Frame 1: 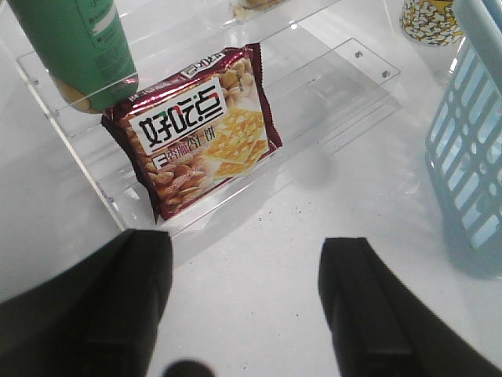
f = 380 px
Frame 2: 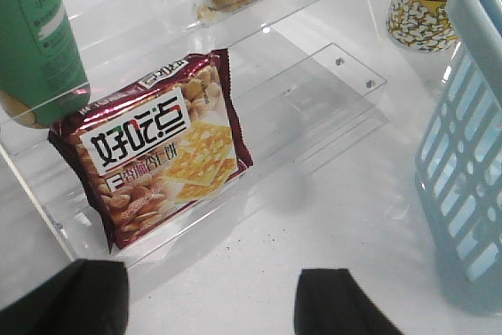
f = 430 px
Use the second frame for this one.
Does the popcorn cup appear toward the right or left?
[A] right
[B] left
A
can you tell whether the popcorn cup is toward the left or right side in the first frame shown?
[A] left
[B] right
B
